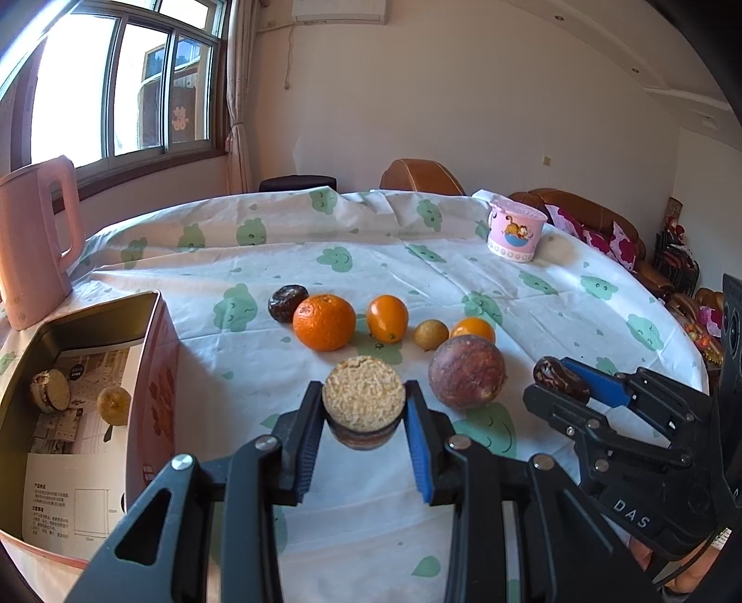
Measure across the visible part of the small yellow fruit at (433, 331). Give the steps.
Actual size ≈ 2.6 cm
Opposite edges: (417, 345), (443, 323)
Size in the image = √((443 - 417)² + (345 - 323)²) = 34 px
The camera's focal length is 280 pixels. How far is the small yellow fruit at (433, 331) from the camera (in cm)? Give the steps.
Depth = focal length × actual size / size in the image = 280 × 2.6 / 34 = 21.4 cm
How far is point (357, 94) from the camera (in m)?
1.86
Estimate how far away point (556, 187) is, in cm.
220.5
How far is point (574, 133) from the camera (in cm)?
183.2
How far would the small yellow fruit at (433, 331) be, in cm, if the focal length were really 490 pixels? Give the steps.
Depth = focal length × actual size / size in the image = 490 × 2.6 / 34 = 37.5 cm
